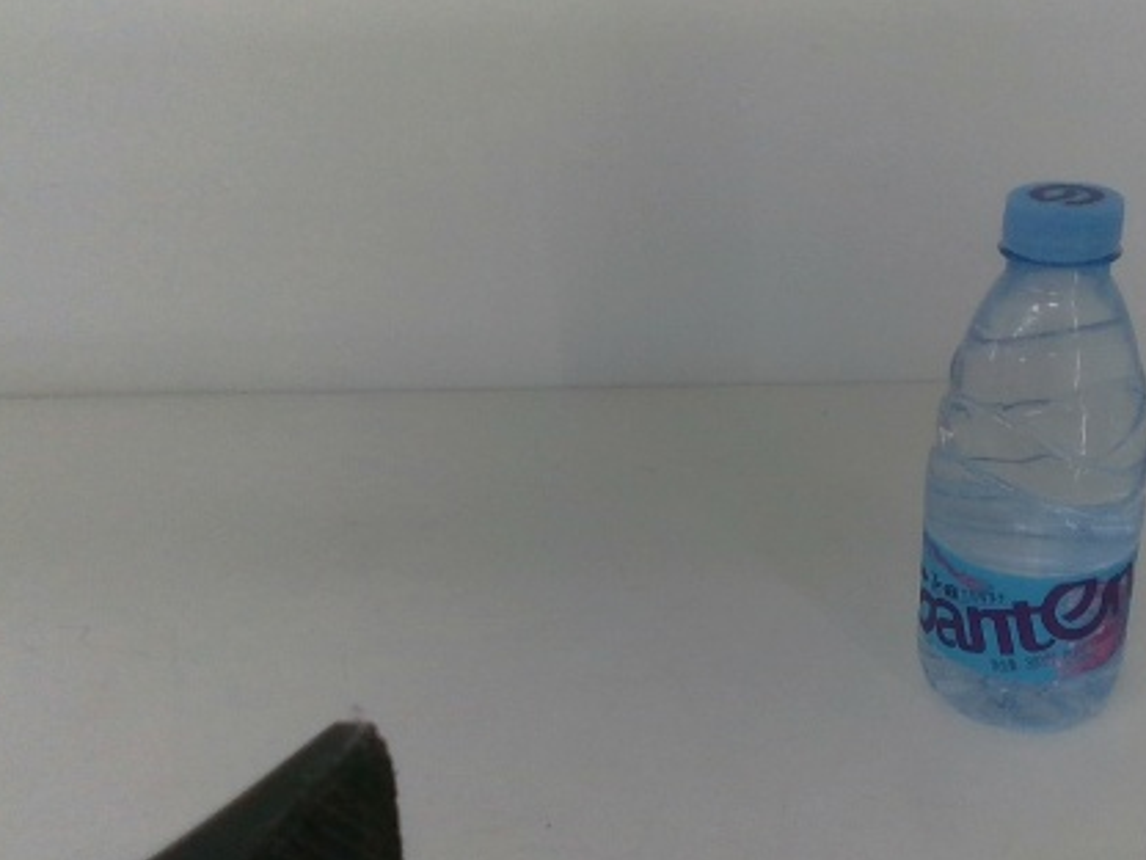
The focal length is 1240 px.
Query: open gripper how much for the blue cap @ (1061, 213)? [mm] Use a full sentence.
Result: Width-wise, the blue cap @ (1061, 213) comes in at 31 millimetres.
